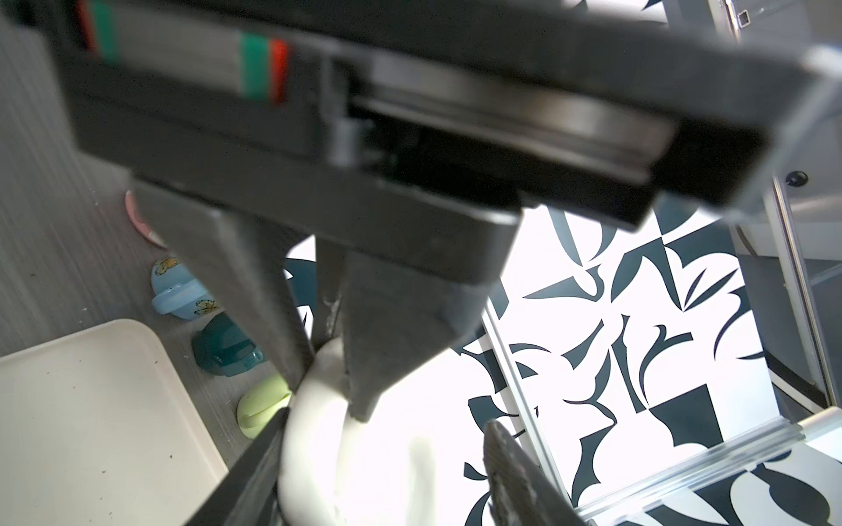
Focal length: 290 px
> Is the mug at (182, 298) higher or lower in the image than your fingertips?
The mug at (182, 298) is higher in the image.
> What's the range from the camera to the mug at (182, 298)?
Close to 0.305 m.
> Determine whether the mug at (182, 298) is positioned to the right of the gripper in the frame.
no
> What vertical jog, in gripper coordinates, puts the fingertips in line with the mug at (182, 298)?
Shift 0.078 m down.
